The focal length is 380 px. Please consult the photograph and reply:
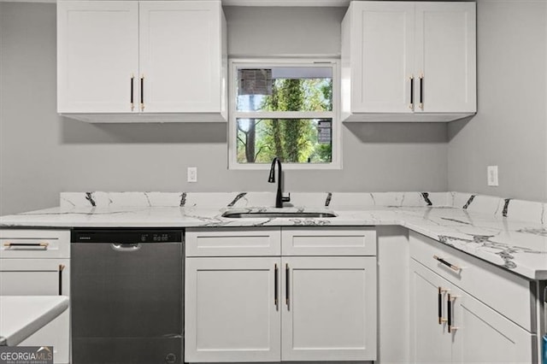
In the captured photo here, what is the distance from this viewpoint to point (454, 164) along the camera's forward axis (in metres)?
2.69

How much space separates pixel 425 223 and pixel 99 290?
167 centimetres

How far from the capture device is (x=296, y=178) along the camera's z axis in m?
2.77

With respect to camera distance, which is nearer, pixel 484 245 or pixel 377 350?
pixel 484 245

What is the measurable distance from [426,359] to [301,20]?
227 cm

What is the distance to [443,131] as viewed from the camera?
2785mm

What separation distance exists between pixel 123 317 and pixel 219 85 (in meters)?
1.42

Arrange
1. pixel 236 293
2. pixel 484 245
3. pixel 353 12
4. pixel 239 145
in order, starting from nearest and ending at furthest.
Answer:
pixel 484 245, pixel 236 293, pixel 353 12, pixel 239 145

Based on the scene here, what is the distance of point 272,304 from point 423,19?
6.42 ft

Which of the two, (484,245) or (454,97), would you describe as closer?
(484,245)

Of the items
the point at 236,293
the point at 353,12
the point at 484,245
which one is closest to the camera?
the point at 484,245

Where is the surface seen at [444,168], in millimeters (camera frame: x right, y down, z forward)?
(1239, -96, 2781)

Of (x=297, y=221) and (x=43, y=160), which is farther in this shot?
(x=43, y=160)

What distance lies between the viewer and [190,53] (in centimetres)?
237

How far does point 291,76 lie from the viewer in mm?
2871

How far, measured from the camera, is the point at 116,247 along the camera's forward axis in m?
1.98

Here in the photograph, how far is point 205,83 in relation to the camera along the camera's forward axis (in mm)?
2373

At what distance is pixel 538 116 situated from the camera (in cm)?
187

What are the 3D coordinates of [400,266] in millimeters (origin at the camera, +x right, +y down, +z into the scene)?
(680, 451, 2061)

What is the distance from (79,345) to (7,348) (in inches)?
64.0

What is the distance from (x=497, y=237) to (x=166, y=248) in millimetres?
1504

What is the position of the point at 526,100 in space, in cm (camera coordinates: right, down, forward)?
(128, -41, 195)

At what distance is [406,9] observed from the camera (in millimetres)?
2412
